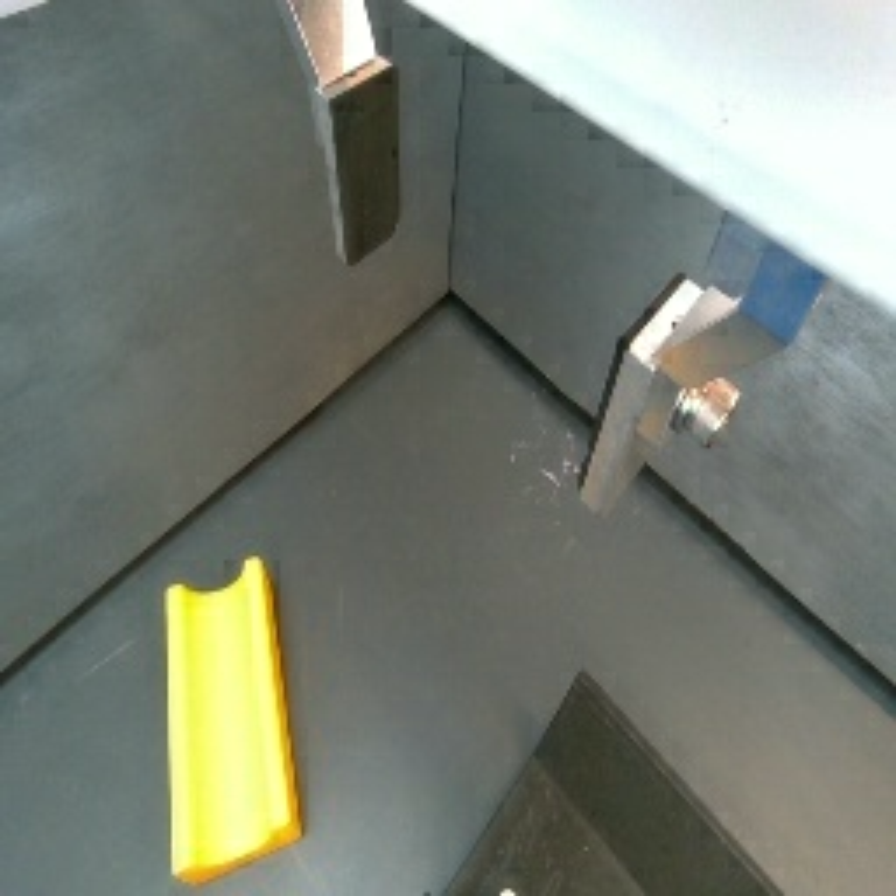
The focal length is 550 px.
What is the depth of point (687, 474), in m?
0.324
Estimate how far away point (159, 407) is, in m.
0.309
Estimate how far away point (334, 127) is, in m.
0.130
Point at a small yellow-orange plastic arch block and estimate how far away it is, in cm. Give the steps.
Location: (236, 799)
Edge pixels: (168, 721), (283, 717)
Size in the image = sqrt((283 - 168)**2 + (721 - 717)**2) = 115 px
Real size ~ 5.2 cm
Depth = focal length * real size / size in the image = 550 * 5.2 / 115 = 24.9 cm
